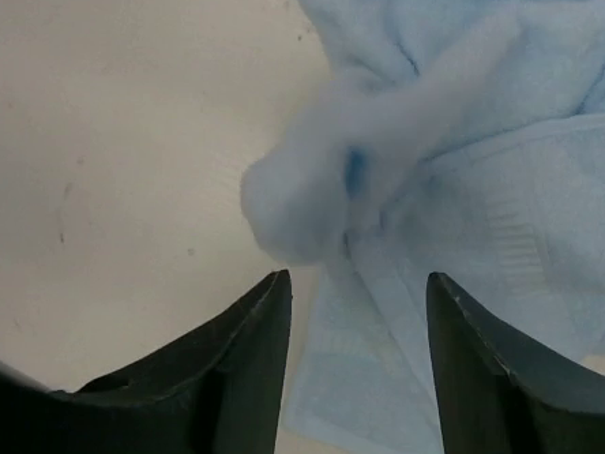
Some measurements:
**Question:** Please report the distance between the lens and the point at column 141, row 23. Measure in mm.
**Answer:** 318

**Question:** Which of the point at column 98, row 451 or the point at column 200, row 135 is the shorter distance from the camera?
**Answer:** point at column 98, row 451

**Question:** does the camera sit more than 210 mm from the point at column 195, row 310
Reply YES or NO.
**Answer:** YES

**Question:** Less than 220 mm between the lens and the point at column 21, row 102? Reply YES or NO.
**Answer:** NO

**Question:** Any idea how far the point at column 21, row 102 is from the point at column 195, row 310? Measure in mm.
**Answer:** 174

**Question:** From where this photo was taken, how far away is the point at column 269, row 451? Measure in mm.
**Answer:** 122

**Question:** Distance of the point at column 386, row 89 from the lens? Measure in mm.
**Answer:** 261

